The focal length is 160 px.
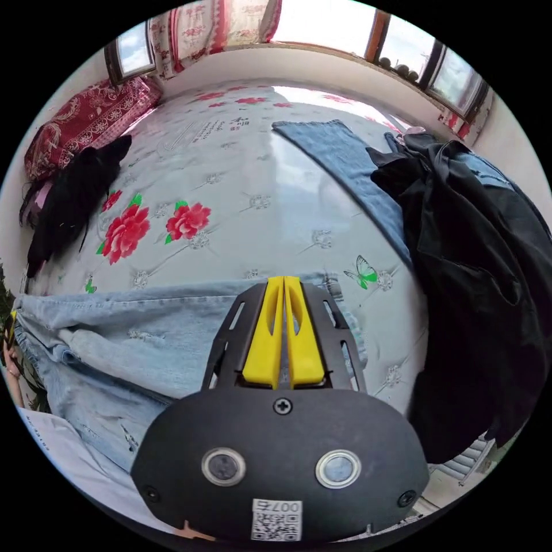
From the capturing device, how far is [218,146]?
36.8 centimetres

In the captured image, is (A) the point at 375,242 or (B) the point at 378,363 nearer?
(B) the point at 378,363

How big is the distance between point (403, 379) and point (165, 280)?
464mm

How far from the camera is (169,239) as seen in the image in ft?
0.897

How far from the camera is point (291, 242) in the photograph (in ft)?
0.905

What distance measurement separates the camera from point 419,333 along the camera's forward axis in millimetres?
233

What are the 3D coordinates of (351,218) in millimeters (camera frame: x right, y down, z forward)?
(152, -131, 298)

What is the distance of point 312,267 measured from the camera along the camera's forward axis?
263mm

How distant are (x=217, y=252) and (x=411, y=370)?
0.417m

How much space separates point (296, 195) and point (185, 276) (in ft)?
0.880

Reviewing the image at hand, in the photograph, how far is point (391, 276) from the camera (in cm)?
26.5

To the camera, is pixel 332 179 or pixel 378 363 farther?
pixel 332 179

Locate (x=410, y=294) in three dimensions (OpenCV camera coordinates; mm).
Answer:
(262, 23, 255)

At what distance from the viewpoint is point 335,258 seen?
27.0cm

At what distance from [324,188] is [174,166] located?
1.394 ft

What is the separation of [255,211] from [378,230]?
257mm

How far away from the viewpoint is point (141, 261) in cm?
25.9

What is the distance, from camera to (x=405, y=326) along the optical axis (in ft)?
0.777

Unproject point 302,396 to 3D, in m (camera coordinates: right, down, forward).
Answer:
(0.009, 0.039, 0.047)

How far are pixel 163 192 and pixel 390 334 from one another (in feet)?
1.900
